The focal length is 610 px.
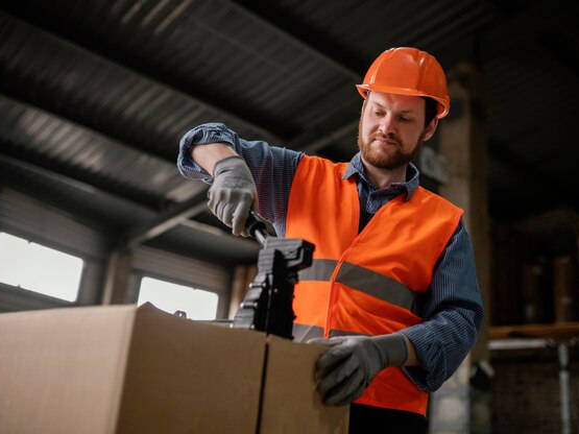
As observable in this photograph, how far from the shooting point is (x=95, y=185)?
9.94 metres

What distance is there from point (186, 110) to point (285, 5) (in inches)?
93.1

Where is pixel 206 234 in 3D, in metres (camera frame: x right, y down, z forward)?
(-1.69, 0.35, 12.36)

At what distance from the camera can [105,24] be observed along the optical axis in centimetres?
656

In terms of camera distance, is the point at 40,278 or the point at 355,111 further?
the point at 40,278

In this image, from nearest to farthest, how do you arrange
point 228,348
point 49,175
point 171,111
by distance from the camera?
1. point 228,348
2. point 171,111
3. point 49,175

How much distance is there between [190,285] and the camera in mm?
13115

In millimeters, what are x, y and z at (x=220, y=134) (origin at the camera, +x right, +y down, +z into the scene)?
(-202, -243, 1794)

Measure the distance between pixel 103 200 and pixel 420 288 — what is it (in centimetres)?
973

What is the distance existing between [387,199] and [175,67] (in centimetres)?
575

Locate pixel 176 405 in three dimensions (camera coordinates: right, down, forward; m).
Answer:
(-0.18, 0.30, 0.99)

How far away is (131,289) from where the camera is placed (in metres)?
12.1

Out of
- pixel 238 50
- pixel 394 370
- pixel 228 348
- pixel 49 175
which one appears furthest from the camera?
pixel 49 175

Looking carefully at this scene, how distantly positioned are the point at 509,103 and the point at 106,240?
7676 millimetres

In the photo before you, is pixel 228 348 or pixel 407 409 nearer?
pixel 228 348

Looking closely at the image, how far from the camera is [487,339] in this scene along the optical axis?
4.87 m

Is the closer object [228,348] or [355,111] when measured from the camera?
[228,348]

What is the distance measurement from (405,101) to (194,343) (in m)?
1.24

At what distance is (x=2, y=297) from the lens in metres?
9.61

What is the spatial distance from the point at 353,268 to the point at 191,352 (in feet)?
2.34

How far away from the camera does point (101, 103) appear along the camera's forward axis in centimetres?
794

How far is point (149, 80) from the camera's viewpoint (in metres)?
7.16

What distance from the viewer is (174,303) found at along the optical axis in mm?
12588
